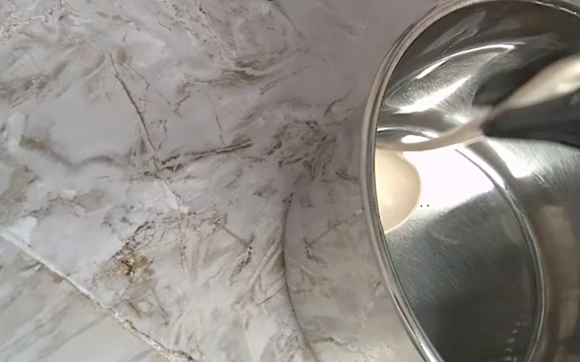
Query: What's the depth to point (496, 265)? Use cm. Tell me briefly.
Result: It's 45.3 cm away.
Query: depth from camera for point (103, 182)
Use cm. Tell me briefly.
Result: Roughly 36.9 cm.
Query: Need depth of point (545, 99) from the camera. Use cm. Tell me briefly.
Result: About 18.4 cm from the camera.
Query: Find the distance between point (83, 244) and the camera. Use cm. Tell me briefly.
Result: 35.1 cm from the camera.
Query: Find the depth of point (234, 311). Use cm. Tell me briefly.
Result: Looks like 37.1 cm.
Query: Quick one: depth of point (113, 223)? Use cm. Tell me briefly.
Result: About 36.2 cm.
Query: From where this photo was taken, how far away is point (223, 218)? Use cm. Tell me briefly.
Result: Estimated at 39.0 cm.
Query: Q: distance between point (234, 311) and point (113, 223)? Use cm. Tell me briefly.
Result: 11.0 cm or so.
